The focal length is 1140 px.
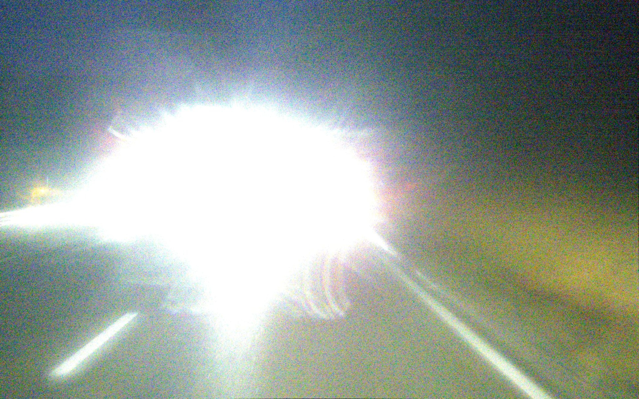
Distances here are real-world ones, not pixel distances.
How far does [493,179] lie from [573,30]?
5.41 meters

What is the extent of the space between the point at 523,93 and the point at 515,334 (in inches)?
1003

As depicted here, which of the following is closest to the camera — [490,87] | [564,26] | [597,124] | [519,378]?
[519,378]

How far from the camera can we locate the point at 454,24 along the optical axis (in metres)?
38.8

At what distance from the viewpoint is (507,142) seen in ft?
122

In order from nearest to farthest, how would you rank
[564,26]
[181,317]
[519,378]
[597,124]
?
[519,378] < [181,317] < [597,124] < [564,26]

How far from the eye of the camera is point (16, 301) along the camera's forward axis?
1400cm

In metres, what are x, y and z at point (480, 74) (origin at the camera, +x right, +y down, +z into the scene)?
(6.99, -5.15, 48.81)

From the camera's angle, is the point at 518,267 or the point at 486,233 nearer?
the point at 518,267

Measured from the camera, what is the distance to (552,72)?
3081cm

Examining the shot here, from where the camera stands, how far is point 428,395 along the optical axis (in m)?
8.02

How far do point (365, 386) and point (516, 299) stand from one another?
14.7 feet

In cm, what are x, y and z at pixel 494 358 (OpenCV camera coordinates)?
(153, 140, 985)

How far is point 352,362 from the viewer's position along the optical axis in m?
9.39

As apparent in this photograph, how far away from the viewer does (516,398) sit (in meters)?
7.97

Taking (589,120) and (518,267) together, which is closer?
(518,267)

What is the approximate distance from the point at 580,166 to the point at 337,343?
16.0 meters

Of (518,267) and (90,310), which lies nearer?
(90,310)

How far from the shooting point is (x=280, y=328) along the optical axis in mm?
11457

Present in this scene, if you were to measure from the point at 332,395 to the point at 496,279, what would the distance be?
27.4 feet

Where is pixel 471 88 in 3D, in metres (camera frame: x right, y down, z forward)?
(6.45, -4.45, 47.90)

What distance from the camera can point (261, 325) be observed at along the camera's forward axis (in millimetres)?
11795

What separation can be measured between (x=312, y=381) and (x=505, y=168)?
88.7ft
